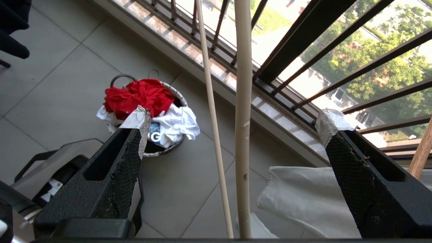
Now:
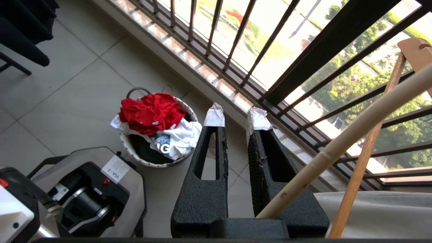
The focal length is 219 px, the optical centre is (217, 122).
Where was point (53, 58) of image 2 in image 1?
[32, 48]
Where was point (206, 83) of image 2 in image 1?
[194, 64]
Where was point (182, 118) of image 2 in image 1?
[171, 104]
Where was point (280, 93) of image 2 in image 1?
[273, 70]
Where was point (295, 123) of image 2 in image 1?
[290, 100]
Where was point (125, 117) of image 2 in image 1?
[110, 107]
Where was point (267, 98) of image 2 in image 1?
[259, 76]
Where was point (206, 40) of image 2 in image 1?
[191, 16]
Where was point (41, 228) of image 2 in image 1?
[14, 240]
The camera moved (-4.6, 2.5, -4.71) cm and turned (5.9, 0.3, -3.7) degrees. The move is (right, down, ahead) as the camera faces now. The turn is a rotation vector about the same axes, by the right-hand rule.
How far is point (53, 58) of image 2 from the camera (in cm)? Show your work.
In image 1: (32, 48)
Lens distortion: small
With the camera's turn undone = (32, 48) rotated by (-5.9, -0.3, 3.7) degrees = (40, 61)
Parallax in x = 40 − 53 = -13 px
Pixels from centre = 40 − 217 = -177 px
Depth = (focal length × move right − pixels from centre × move ahead) ÷ parallax = (219 × (-4.6) − (-177) × (-4.71)) ÷ (-13) = (-1007.4 − 833.67) ÷ (-13) = -1841.07 ÷ (-13) = 141.6 cm
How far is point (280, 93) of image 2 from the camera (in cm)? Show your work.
In image 1: (273, 70)
Lens distortion: small
With the camera's turn undone = (273, 70) rotated by (-5.9, -0.3, 3.7) degrees = (273, 97)
Parallax in x = 273 − 280 = -7 px, too small to triangulate
Depth ≈ 108.2 cm
